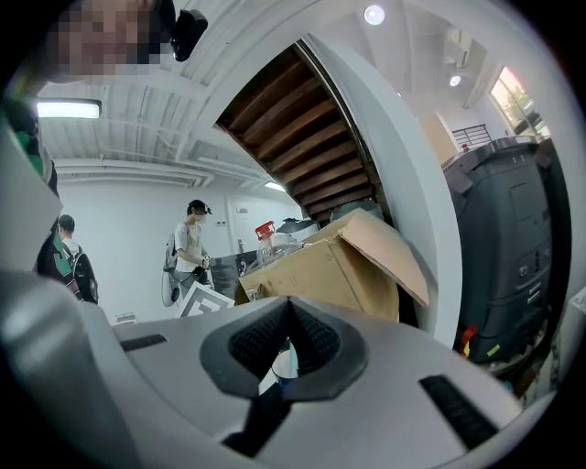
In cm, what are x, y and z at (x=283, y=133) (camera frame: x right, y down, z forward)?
(-11.0, -123.1, 151.4)

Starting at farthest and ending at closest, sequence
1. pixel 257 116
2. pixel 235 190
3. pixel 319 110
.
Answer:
pixel 235 190
pixel 257 116
pixel 319 110

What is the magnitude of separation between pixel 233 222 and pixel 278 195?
5.597 feet

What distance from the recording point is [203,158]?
5.785ft

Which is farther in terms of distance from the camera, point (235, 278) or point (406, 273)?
point (235, 278)

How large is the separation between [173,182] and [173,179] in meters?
0.074

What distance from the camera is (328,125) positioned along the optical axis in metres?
1.402

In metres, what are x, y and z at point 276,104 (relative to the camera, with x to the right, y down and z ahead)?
(-0.173, -1.440, 1.238)

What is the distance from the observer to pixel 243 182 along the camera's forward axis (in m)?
3.038

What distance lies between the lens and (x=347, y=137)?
4.874 ft

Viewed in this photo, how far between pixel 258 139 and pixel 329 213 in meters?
1.752

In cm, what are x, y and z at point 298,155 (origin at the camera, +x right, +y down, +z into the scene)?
(7.7, -101.9, 170.3)

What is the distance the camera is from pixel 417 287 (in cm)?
23.0

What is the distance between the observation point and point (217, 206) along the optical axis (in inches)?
104.74

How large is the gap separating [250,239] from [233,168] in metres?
1.579

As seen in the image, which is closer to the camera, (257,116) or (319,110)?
(319,110)

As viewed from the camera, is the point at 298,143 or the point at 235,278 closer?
the point at 235,278

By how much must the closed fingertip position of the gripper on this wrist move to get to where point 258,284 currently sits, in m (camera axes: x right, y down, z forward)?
(-0.121, 0.148, 0.396)

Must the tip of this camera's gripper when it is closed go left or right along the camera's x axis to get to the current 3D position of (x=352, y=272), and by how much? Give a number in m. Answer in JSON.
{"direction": "right", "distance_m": 0.141}

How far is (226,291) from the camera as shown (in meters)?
1.008

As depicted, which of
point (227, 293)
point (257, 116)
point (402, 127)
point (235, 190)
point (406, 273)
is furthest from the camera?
point (235, 190)

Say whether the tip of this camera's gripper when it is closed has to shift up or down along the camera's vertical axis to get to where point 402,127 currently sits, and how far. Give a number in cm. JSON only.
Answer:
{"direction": "up", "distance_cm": 43.1}

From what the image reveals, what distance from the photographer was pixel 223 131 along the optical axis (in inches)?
56.98

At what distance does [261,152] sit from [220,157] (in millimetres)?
973

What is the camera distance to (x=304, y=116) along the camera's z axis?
1.318 metres

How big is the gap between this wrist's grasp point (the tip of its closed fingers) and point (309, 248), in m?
0.225

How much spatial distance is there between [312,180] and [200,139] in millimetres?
1715
